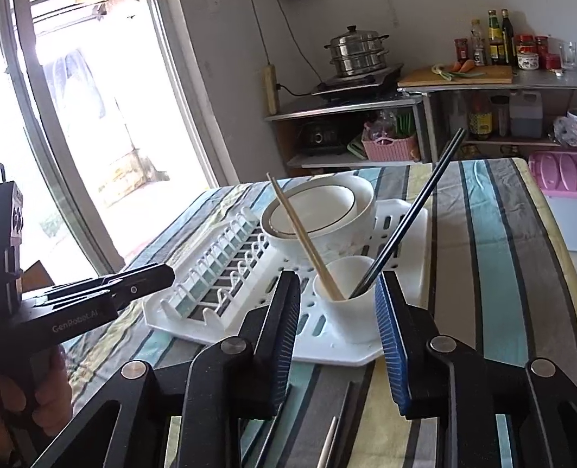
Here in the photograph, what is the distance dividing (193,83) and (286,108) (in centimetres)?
46.4

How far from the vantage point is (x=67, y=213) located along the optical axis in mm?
994

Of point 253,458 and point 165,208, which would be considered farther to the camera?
point 165,208

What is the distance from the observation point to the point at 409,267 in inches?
14.81

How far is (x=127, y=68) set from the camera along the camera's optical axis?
2.566m

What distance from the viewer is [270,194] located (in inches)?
27.41

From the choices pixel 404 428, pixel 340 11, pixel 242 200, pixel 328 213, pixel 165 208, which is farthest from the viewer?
pixel 165 208

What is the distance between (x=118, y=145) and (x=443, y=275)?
3.476m

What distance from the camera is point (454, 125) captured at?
1.324 metres

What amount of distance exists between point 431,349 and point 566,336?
0.277 meters

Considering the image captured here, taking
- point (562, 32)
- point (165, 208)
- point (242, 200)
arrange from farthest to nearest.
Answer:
point (165, 208) → point (562, 32) → point (242, 200)

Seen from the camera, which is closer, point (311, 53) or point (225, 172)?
point (225, 172)

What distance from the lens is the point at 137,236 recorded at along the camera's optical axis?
2665 millimetres

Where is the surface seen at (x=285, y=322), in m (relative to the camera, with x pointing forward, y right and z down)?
(0.098, -0.001, 0.027)

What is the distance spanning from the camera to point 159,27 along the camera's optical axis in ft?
3.675

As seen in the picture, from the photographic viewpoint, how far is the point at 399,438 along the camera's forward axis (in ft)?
0.747

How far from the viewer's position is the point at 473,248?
376 millimetres

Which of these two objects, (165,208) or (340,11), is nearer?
(340,11)

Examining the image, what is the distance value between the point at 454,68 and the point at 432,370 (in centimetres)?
137.2

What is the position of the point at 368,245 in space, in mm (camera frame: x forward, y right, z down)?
(446, 108, 16)

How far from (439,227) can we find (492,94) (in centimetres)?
119.5

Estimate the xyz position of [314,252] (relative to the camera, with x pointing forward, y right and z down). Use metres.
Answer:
(0.336, 0.026, 0.019)

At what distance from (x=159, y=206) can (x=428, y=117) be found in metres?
2.627
